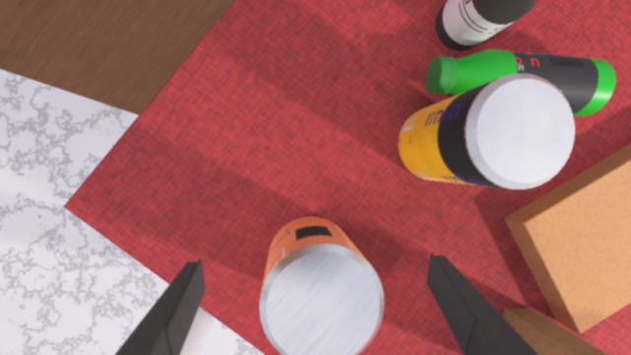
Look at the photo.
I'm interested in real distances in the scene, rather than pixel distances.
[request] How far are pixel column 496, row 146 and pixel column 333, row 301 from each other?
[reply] ~126 mm
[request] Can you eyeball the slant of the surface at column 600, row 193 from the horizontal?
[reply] ~0°
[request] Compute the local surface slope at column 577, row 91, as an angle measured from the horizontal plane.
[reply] ~24°
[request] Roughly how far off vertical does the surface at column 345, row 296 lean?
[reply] ~90°
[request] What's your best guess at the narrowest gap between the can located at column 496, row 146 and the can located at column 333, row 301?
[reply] ~81 mm
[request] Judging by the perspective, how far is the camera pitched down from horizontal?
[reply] ~84°
